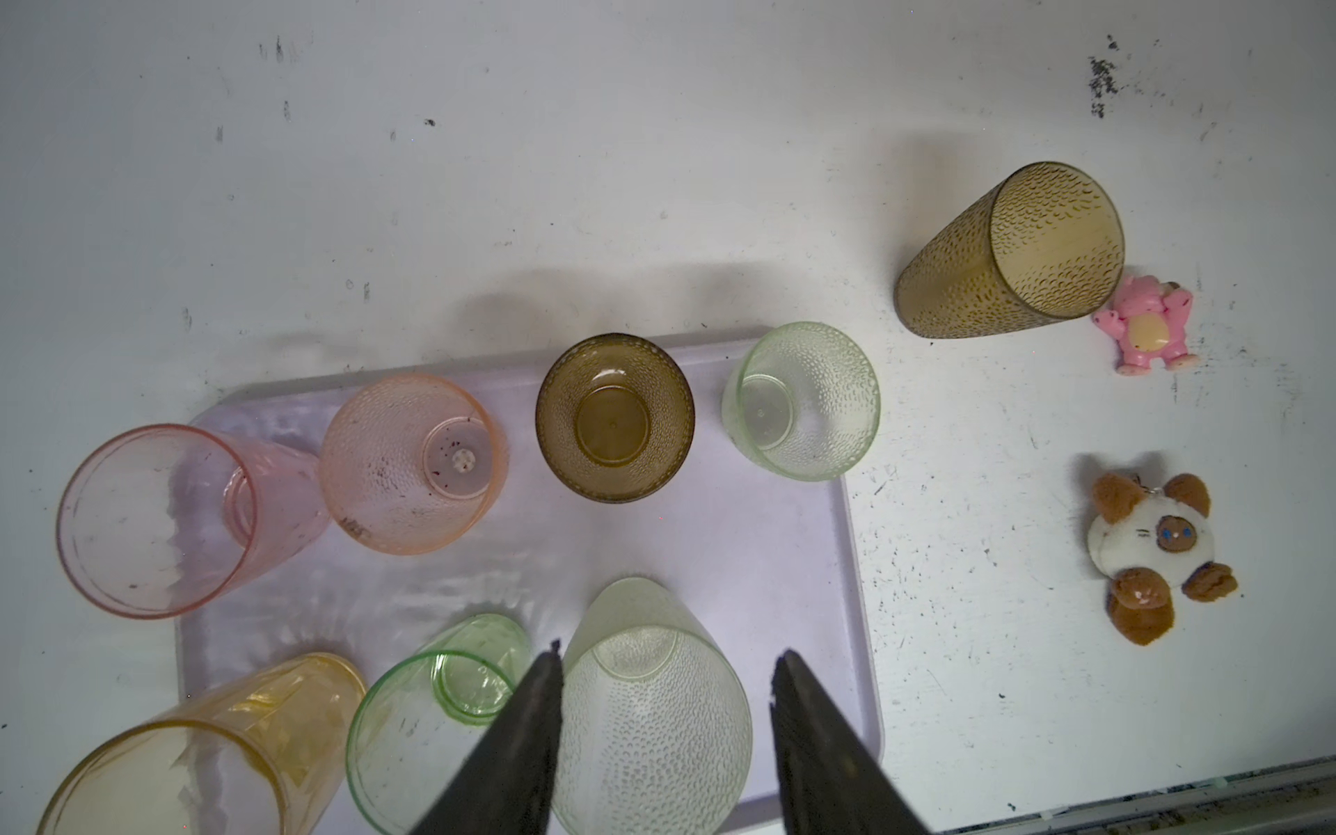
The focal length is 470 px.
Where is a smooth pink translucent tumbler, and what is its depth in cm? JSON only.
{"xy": [188, 509], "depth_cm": 24.9}
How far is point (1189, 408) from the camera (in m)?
0.350
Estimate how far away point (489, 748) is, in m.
0.070
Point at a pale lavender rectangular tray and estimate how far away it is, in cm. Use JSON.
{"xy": [740, 537], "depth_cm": 29.8}
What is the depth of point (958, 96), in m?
0.348
